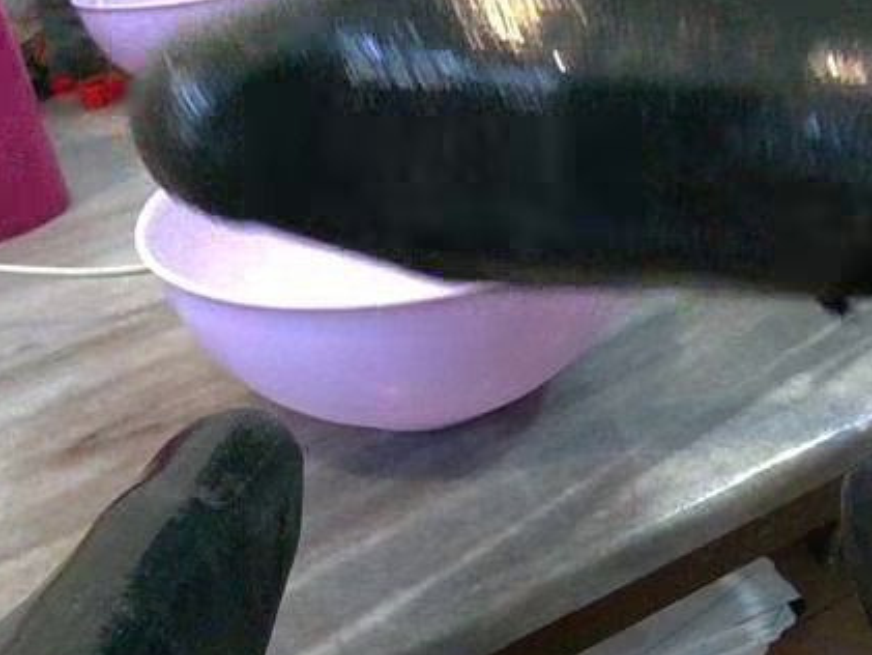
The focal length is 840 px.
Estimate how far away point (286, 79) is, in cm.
6.6
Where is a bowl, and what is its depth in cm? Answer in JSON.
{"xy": [344, 334], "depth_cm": 19.3}
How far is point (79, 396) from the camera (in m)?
0.272
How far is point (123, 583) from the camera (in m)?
0.065
